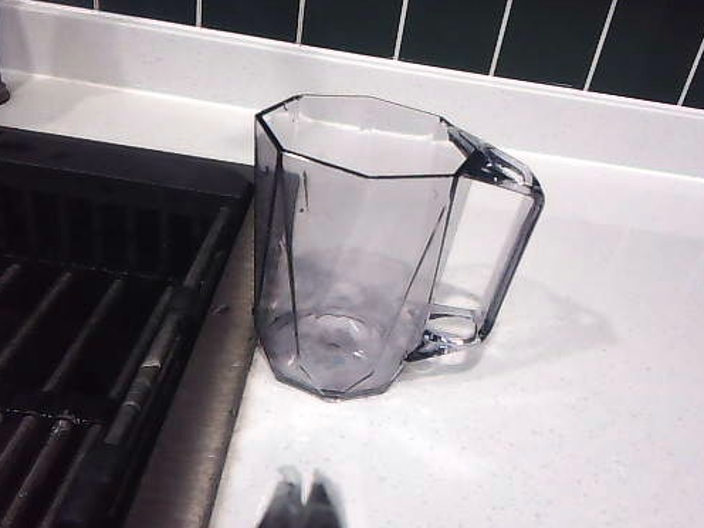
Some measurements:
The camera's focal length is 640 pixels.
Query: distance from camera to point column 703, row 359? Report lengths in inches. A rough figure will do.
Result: I'd estimate 13 in.
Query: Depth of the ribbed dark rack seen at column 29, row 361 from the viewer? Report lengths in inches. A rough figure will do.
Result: 14 in from the camera.
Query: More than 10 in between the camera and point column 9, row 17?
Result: Yes.
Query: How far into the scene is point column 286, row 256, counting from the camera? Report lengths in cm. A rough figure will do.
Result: Close to 24 cm.
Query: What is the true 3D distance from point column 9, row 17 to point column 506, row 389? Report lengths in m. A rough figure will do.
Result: I'd say 0.46 m.
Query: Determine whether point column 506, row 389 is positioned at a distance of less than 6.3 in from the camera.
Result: No.
